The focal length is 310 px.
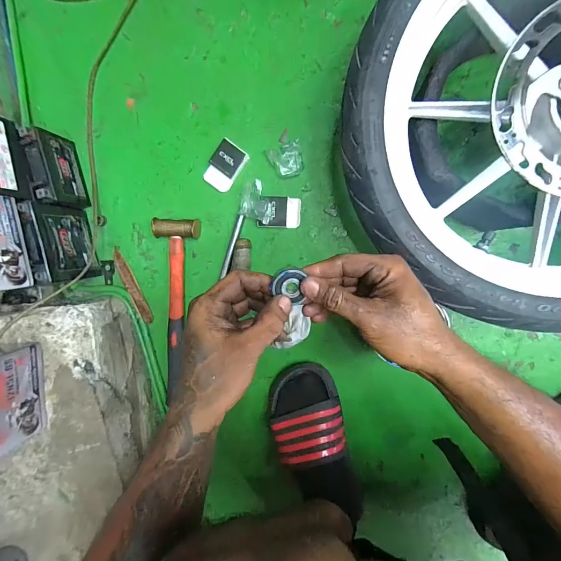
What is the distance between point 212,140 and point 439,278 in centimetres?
39.3

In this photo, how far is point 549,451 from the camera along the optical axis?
221 millimetres

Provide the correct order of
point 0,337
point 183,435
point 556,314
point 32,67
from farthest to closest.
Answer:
point 32,67, point 0,337, point 556,314, point 183,435

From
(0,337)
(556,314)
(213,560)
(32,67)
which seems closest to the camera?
(213,560)

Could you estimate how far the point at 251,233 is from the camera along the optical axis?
49.9cm

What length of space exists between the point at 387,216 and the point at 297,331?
8.26 inches

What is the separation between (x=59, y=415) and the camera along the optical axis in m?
0.448

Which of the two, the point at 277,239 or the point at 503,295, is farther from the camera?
the point at 277,239

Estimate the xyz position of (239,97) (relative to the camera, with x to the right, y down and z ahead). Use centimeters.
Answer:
(-6.4, -28.5, 48.6)

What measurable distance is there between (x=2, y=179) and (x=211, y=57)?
344mm

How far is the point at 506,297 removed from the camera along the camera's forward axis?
33.2cm

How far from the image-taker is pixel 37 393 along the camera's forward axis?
43.3 centimetres

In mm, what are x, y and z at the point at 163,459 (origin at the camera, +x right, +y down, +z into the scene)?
(-93, 141, 246)

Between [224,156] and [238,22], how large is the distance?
206 millimetres

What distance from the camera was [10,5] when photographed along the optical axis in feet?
1.639

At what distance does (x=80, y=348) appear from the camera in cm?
44.9

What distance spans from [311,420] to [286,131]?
0.449 meters

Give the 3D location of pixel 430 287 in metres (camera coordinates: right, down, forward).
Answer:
(0.169, 0.008, 0.351)

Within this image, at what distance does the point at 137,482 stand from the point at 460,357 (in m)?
0.277

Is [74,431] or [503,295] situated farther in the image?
[74,431]

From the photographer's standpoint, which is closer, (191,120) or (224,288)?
(224,288)

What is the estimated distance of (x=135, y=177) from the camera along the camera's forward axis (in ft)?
1.703

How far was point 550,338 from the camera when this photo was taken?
0.470 m
